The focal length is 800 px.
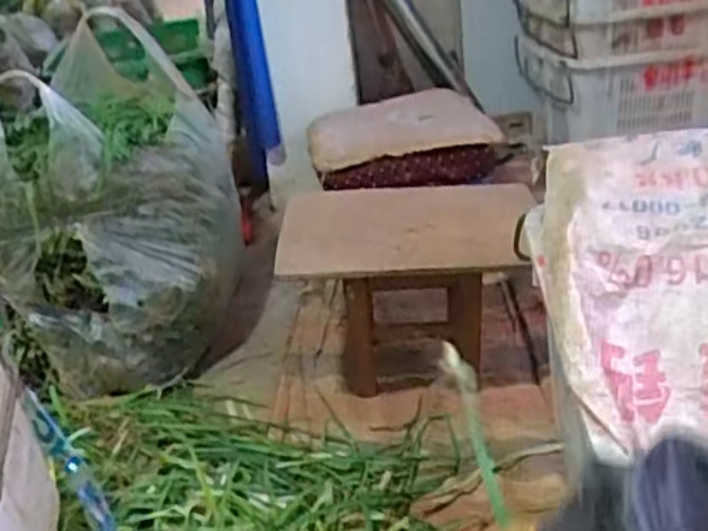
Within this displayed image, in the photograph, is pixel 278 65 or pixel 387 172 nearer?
pixel 387 172

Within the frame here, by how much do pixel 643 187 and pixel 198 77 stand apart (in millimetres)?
1393

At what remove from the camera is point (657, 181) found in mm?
860

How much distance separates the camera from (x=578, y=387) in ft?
2.235

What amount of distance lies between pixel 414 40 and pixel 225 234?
0.780 m

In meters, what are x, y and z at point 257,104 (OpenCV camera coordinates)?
(-0.238, -0.395, 1.963)

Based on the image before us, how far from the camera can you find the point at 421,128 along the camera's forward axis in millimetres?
1721

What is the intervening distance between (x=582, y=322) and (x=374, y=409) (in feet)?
2.059

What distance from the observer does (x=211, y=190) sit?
1.464m

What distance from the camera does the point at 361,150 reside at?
1.734 m

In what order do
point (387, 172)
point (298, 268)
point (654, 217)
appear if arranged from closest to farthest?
point (654, 217), point (298, 268), point (387, 172)

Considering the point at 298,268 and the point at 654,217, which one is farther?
the point at 298,268

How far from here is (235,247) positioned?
1.558 meters

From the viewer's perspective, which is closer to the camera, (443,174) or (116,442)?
(116,442)

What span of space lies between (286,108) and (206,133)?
467mm

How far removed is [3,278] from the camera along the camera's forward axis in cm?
136.6

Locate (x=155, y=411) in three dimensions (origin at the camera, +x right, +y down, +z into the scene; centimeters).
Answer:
(-33.2, 24.3, 132.2)

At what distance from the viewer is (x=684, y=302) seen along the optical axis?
0.765m

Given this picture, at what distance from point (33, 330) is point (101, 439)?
26.5 centimetres

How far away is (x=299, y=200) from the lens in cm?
134.0

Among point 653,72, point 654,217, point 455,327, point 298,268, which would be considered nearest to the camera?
point 654,217

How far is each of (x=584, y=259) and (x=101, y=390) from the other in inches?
37.09

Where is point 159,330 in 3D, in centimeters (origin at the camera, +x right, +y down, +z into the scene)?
(-34.4, 11.5, 140.3)
